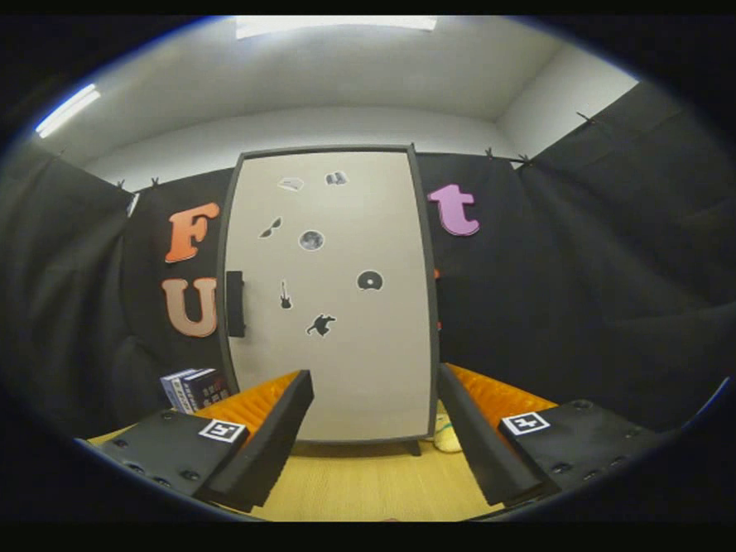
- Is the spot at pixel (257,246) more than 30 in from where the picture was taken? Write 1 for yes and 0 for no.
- 0
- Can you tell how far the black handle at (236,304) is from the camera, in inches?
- 16.7 in
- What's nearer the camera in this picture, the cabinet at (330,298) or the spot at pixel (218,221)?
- The cabinet at (330,298)
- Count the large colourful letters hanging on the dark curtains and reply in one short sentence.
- There are three large colourful letters.
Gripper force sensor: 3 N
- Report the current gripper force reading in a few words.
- 3 N
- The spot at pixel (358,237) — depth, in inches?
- 18.7 in
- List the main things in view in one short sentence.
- In view are a pale cabinet with stickers and a black handle, colourful letters, dark curtains, some books, ceiling lights and two gripper fingers.
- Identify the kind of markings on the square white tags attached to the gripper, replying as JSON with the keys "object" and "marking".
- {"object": "gripper tags", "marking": "black and white fiducial pattern"}
